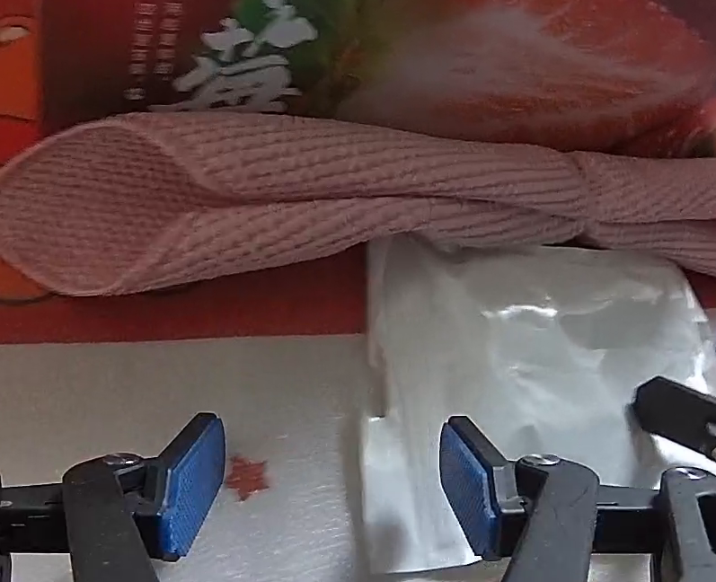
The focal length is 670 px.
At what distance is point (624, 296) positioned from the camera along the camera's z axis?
21.5 cm

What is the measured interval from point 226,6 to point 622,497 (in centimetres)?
12.9

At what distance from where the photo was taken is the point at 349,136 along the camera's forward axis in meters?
0.17

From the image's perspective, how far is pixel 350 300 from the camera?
0.19m

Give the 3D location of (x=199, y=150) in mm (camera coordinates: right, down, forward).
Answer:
(-36, -32, 149)

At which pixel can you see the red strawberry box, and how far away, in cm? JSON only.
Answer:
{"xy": [432, 24], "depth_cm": 16.3}

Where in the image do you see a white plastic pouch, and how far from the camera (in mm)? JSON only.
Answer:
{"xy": [522, 348], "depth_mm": 194}

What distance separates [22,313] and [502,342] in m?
0.13

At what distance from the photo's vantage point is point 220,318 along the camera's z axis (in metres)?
0.17

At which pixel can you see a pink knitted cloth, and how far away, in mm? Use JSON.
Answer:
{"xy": [342, 204], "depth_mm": 170}

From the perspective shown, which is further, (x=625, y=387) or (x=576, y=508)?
(x=625, y=387)

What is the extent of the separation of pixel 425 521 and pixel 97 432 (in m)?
0.08

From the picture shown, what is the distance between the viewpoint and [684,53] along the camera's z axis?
197 mm

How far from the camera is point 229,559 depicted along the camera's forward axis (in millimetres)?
141

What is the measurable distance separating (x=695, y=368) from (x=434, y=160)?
4.89 inches

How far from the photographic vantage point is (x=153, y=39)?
0.14 m

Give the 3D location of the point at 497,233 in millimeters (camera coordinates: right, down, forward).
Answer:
(42, -17, 197)

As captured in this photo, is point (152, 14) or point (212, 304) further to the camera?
point (212, 304)

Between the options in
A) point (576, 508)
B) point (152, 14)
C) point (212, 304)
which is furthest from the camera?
point (212, 304)

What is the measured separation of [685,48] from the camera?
0.20m
